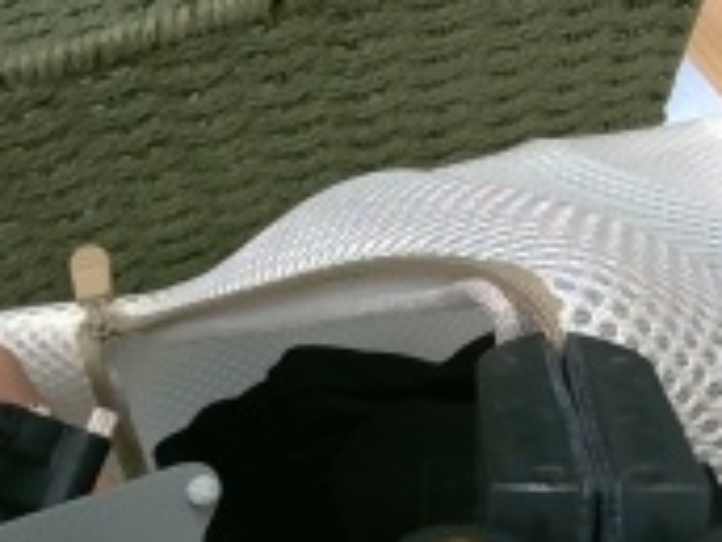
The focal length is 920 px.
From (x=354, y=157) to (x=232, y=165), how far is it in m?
0.04

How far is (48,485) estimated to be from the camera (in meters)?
0.17

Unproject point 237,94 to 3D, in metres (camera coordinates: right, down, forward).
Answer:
(-0.036, -0.053, 0.290)

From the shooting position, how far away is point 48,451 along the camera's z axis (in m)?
0.17

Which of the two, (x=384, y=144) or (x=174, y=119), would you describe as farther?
(x=384, y=144)

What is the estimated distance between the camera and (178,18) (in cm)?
26.2

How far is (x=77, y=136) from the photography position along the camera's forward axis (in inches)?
11.03

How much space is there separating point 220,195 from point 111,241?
0.127 feet

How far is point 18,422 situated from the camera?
0.17 metres

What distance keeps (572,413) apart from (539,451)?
0.01 meters

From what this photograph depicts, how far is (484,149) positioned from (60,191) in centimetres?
15.2

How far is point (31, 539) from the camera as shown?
148mm

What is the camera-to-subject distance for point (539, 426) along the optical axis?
89mm

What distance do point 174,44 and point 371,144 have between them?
0.277 feet

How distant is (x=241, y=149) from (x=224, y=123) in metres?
0.01

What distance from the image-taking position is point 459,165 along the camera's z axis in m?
0.34

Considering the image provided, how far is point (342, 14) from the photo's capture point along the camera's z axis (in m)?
0.28

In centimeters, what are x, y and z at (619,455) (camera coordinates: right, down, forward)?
(2.4, 1.7, 8.1)

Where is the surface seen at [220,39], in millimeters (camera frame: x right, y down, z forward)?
(-39, -65, 272)
